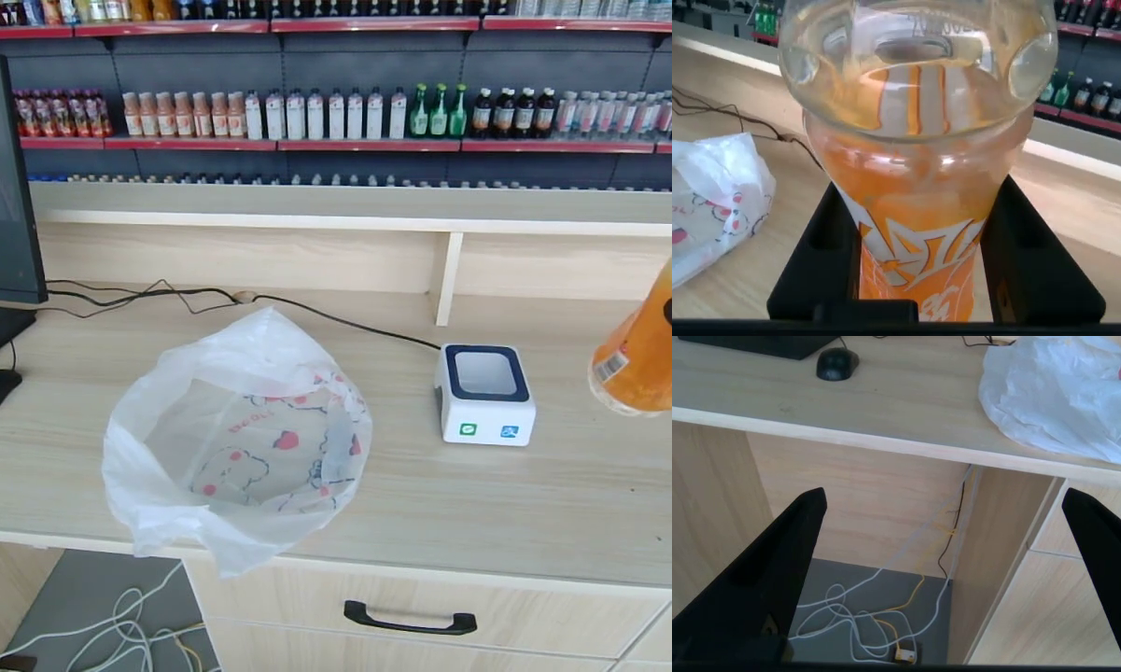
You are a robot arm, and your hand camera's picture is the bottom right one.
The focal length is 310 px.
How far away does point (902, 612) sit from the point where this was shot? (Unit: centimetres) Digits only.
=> 118
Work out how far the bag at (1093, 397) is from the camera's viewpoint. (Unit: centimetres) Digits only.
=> 26
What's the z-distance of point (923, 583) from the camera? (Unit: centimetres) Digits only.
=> 126
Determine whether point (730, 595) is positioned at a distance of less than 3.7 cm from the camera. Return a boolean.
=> False
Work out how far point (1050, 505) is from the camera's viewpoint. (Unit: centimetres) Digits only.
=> 37
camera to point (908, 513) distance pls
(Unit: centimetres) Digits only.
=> 107
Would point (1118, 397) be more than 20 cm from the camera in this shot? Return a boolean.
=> True
